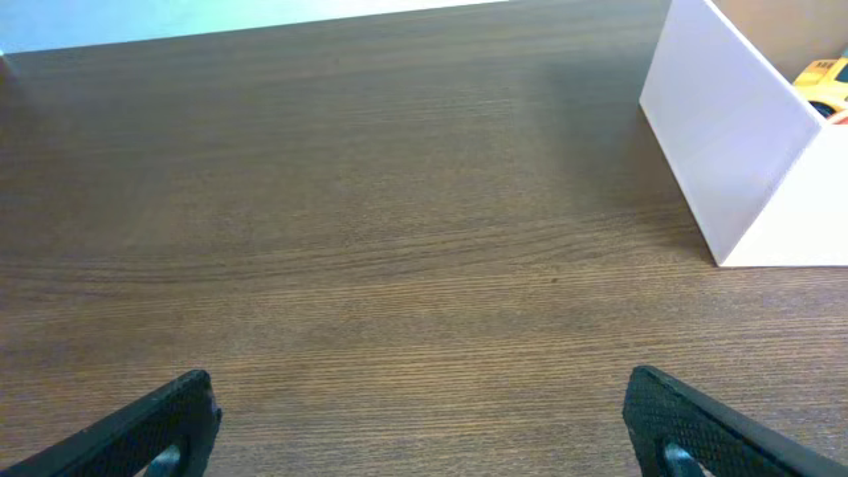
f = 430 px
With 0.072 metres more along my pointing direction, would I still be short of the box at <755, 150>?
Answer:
yes
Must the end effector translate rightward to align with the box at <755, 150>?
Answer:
yes
